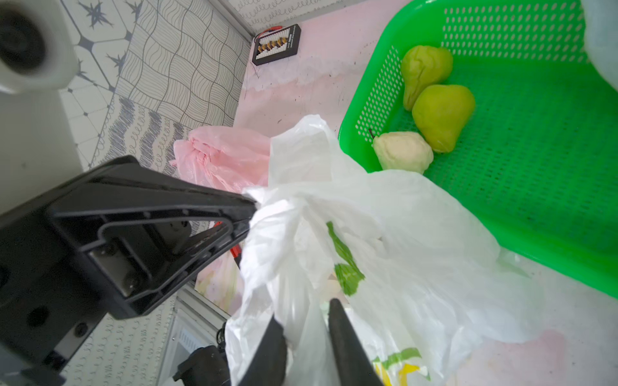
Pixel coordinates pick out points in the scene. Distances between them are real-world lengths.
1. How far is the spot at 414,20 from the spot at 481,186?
242 millimeters.
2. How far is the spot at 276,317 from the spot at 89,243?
85 millimeters.
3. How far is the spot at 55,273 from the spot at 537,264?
429 millimeters.
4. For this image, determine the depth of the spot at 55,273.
90 millimeters.
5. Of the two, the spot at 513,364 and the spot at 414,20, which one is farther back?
The spot at 414,20.
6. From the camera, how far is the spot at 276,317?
76 millimeters.
